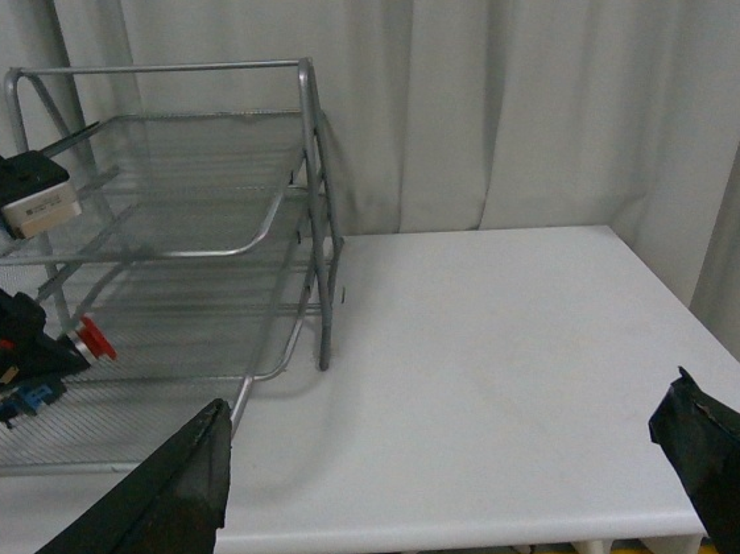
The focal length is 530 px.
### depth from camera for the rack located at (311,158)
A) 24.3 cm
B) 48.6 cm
B) 48.6 cm

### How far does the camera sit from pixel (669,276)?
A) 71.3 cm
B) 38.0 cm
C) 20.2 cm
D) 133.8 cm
A) 71.3 cm

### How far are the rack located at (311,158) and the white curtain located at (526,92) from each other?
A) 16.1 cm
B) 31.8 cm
B) 31.8 cm

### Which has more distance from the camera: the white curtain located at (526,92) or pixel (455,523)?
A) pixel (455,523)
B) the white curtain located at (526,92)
B) the white curtain located at (526,92)

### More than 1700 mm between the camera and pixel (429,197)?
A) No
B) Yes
A) No

